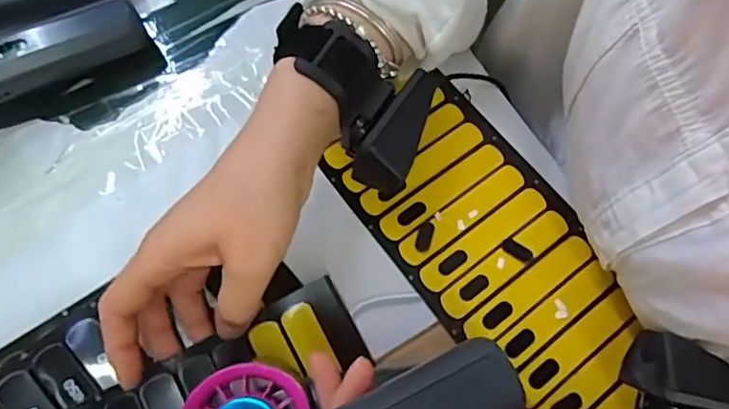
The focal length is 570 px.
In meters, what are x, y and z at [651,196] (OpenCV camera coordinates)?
(0.124, -0.003, 0.237)

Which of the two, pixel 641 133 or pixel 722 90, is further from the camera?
pixel 641 133

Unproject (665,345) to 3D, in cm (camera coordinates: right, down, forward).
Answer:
(13.8, 6.5, 25.4)

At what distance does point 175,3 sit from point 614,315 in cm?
35.8

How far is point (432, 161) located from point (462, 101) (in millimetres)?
50

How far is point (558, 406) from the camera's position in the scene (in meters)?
0.306

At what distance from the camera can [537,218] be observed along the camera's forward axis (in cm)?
33.9

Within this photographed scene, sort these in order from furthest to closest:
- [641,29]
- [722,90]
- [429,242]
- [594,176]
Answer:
[429,242], [594,176], [641,29], [722,90]

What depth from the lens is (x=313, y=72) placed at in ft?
0.906

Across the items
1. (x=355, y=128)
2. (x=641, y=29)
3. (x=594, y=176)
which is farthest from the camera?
(x=355, y=128)

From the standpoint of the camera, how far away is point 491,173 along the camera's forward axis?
35.0 cm

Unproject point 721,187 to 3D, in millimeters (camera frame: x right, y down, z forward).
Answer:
(140, -6, 211)

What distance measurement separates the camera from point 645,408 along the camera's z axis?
264mm

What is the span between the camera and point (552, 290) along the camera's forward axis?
32.2 cm

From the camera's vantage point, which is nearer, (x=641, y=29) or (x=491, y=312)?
(x=641, y=29)

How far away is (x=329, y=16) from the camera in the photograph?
28.6 centimetres

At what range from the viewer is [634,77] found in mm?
229

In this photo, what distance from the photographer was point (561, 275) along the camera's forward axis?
325mm

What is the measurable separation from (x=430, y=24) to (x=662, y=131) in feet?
0.428

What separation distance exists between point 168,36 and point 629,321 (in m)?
0.349

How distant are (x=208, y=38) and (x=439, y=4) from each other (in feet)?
0.597

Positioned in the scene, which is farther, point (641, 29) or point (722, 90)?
point (641, 29)

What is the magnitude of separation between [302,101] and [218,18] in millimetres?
169
